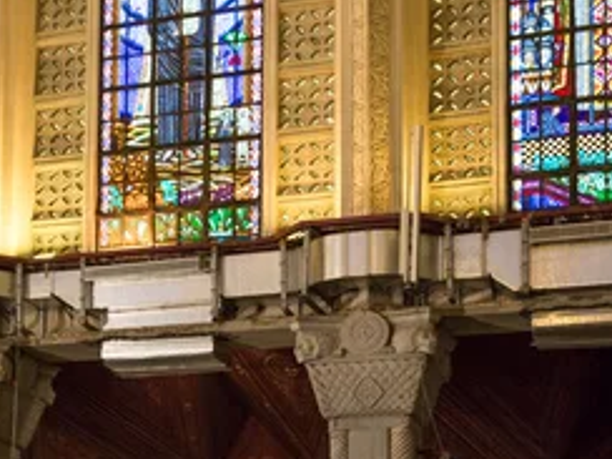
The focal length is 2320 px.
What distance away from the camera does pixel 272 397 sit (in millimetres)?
25270

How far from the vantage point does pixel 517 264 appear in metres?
22.5

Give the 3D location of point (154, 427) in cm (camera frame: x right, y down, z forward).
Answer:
(-175, 228, 2676)

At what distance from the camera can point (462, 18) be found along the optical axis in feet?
80.1

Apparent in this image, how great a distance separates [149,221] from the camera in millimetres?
25348

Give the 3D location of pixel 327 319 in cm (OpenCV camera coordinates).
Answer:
(21, 90, 2308)

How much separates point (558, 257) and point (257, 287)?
10.3ft

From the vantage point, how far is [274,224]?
24425 mm

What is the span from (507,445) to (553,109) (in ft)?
13.0

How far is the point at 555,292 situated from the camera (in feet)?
73.1

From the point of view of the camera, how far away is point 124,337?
24.0 m

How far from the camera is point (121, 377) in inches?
1005

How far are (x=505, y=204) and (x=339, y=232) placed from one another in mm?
1907

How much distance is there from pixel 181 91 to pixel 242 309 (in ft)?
10.1

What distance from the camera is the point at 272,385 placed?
25.0 meters

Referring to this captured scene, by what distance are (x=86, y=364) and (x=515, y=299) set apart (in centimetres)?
550

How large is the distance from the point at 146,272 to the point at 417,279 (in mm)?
3158

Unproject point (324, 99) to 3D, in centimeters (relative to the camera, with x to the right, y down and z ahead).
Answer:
(20, -139, 2470)
